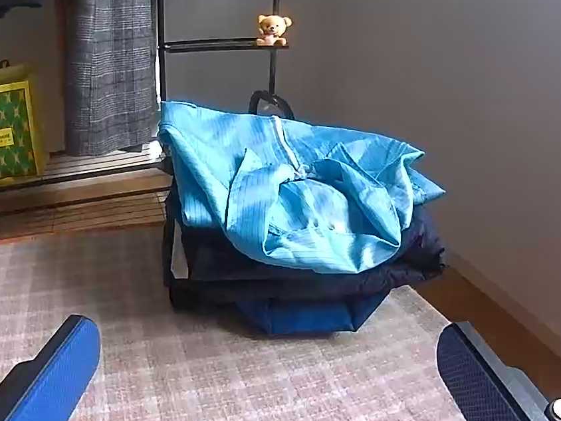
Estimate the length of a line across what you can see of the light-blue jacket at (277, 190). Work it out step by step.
Real size ≈ 25.4 cm
Endpoints: (175, 173), (411, 214)
Apparent size = √((411 - 175)² + (214 - 173)²) = 240 px
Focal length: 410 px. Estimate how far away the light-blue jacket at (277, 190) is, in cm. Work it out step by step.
Depth = focal length · real size / apparent size = 410 · 25.4 / 240 = 43.4 cm
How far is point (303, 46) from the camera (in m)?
1.76
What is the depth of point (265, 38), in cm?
117.0
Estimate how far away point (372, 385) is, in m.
0.39
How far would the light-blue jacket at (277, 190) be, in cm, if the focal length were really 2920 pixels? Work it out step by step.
Depth = focal length · real size / apparent size = 2920 · 25.4 / 240 = 309.0 cm
